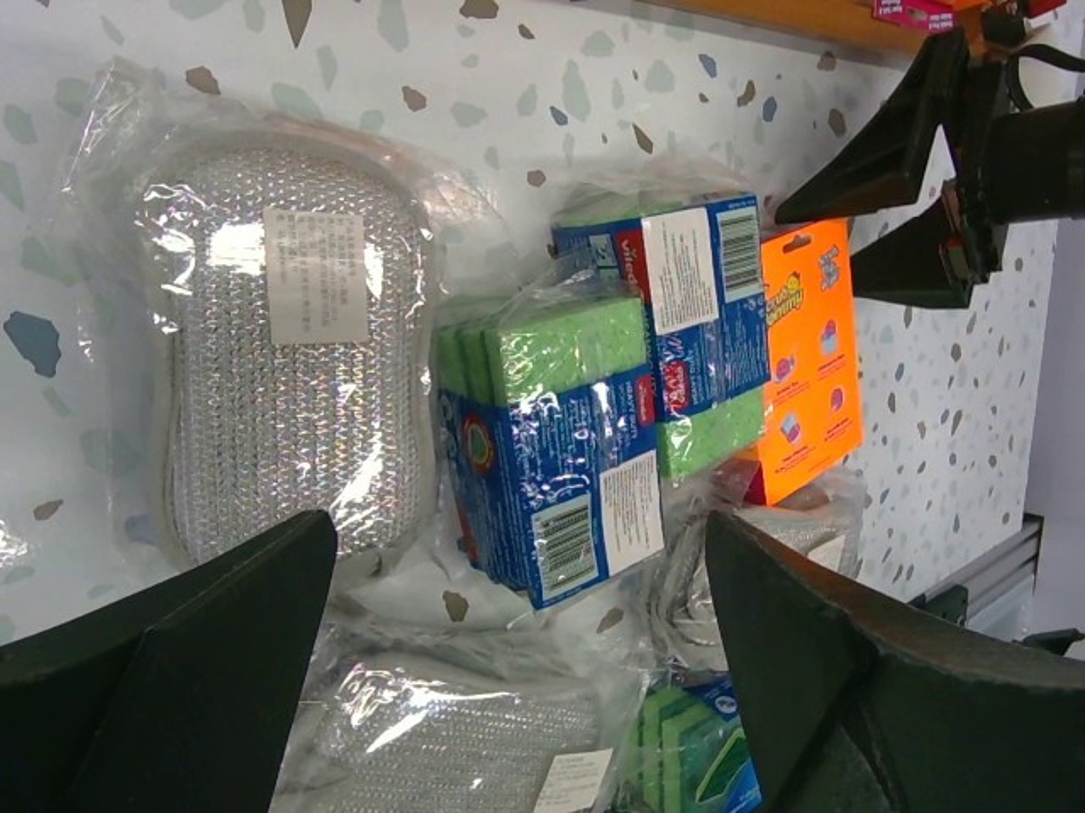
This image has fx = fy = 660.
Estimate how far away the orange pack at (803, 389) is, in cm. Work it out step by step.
Actual span: about 15.2 cm
Edges: (803, 227), (803, 485)
Apparent span = 485 - 227 = 258 px
Depth = focal length * actual span / apparent span = 660 * 15.2 / 258 = 38.9 cm
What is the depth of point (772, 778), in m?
0.105
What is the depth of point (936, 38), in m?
0.349
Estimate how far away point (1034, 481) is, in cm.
76.0
